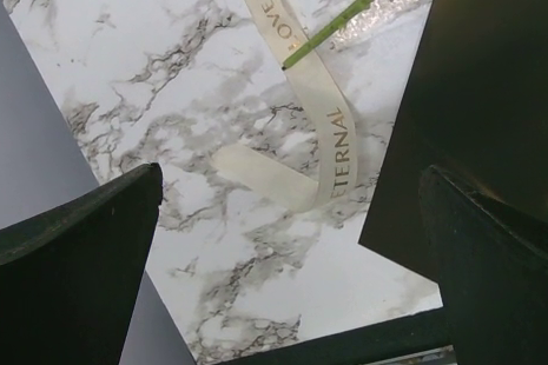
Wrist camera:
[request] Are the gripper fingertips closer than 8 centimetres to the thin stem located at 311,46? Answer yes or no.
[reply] no
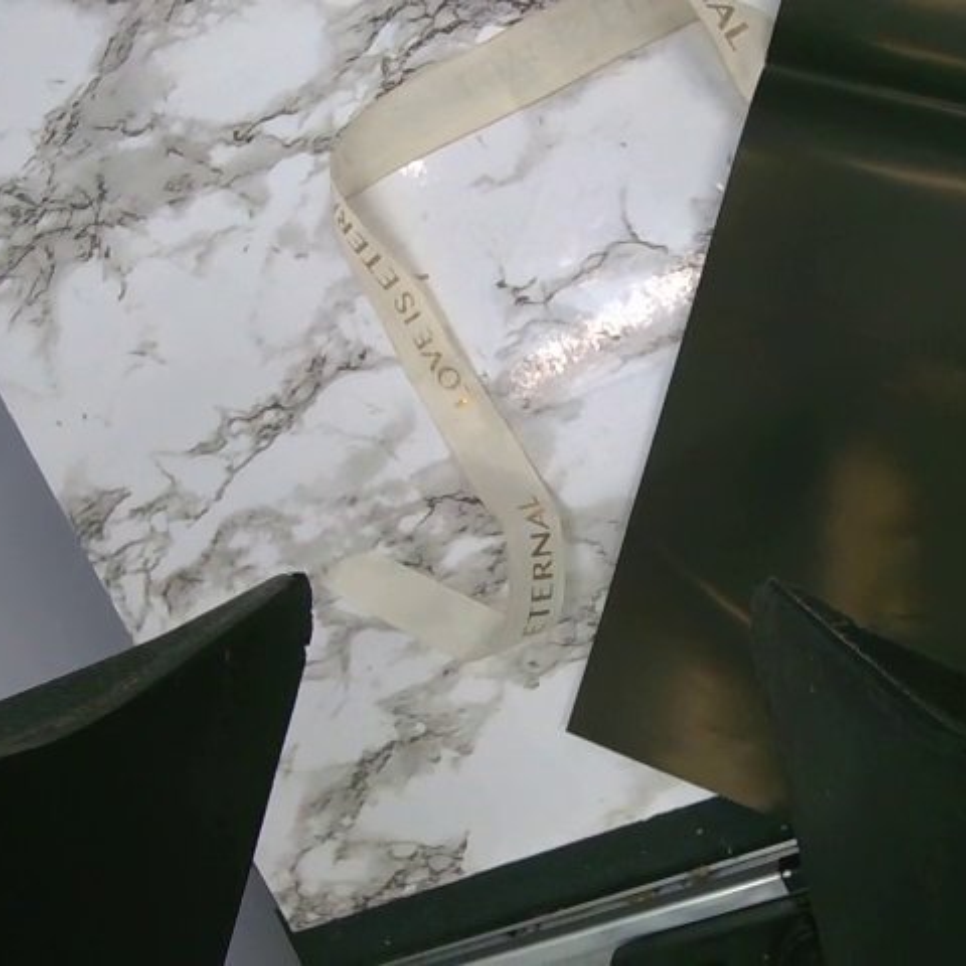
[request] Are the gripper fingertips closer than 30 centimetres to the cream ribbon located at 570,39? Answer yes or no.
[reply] yes
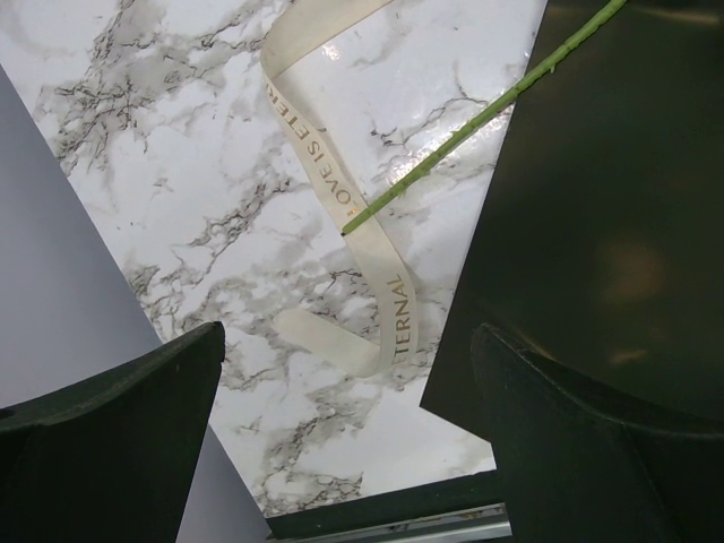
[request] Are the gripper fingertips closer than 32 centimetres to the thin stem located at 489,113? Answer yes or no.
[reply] yes
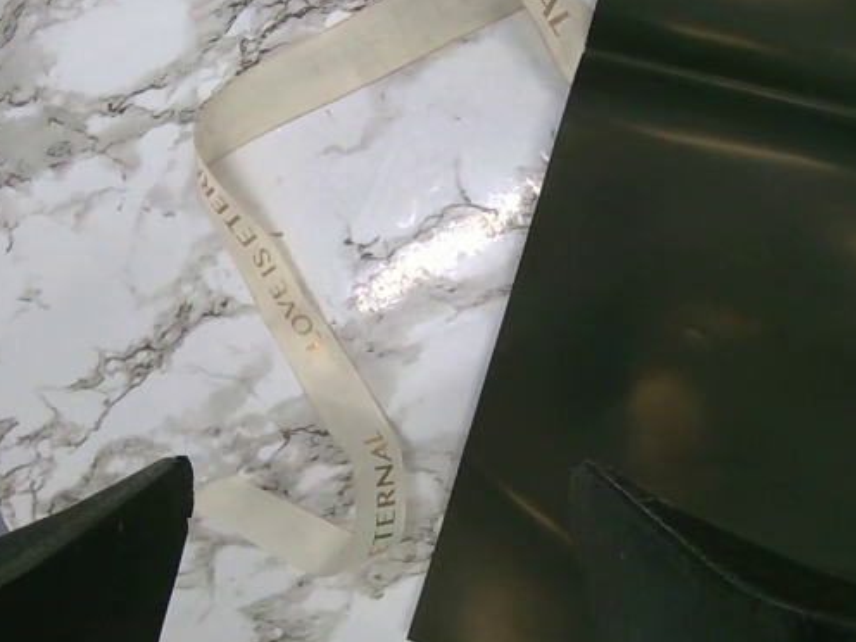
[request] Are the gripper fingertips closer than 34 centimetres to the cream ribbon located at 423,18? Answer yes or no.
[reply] yes
